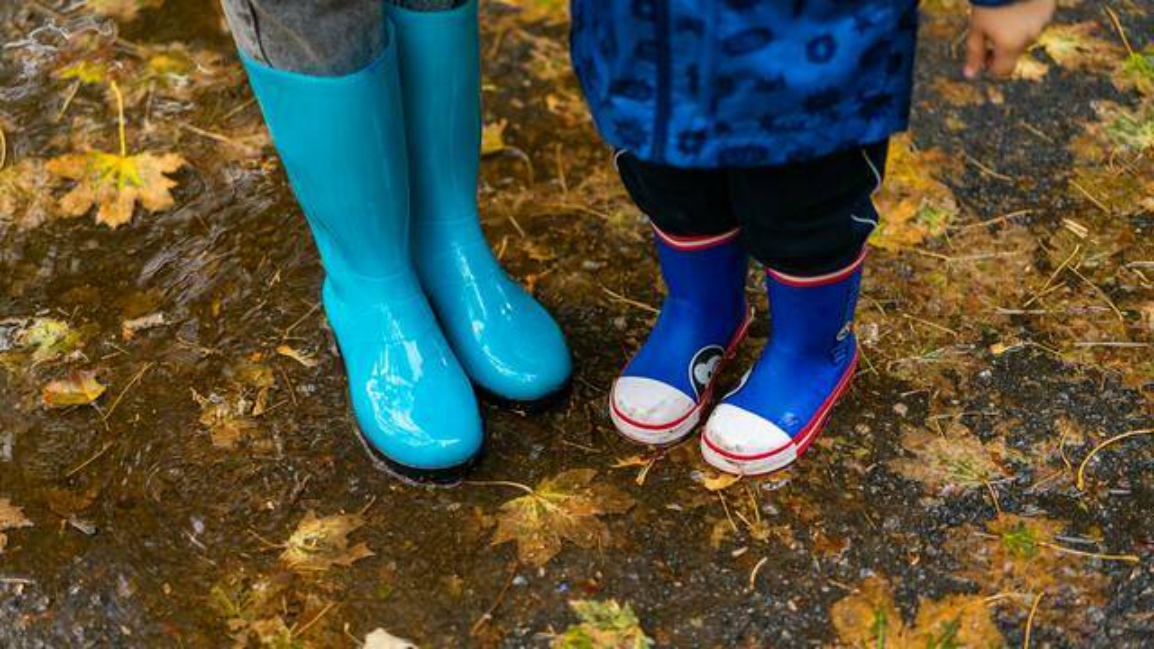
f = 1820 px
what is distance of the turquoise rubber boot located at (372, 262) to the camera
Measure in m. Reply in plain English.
Judging by eye, the turquoise rubber boot located at (372, 262) is 1.43 m from the camera.
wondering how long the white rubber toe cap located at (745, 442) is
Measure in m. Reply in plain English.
The longest visible dimension of the white rubber toe cap located at (745, 442) is 0.08 m.
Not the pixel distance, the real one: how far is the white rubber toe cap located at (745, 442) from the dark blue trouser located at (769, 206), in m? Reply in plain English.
Going straight from the white rubber toe cap located at (745, 442) to the dark blue trouser located at (769, 206) covers 0.24 m.
